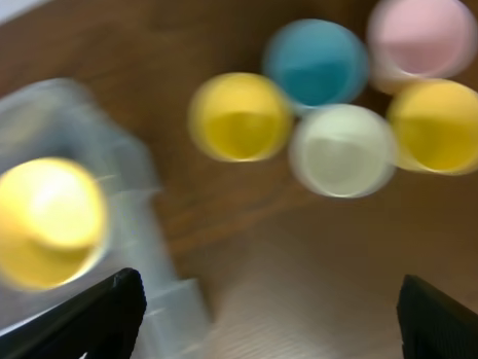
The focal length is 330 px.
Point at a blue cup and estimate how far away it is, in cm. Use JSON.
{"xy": [316, 56], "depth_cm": 29.3}
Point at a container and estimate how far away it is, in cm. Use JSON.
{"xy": [343, 142], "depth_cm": 28.0}
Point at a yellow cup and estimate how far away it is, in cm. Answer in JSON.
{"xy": [241, 118], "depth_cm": 30.2}
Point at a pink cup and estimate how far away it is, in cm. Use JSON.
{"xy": [424, 33], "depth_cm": 28.3}
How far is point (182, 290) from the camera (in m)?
0.358
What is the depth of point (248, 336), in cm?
34.9
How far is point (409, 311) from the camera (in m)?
0.088
